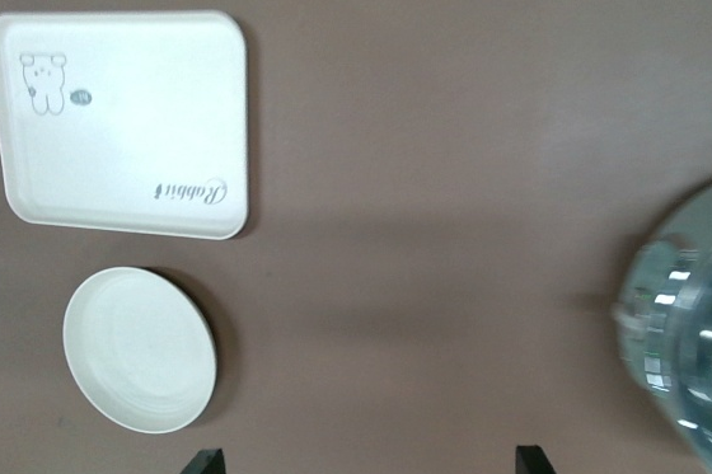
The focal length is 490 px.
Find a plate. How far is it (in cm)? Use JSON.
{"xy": [139, 343], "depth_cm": 58.7}
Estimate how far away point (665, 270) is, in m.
0.35
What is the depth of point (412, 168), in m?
0.46
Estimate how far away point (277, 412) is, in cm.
55.9
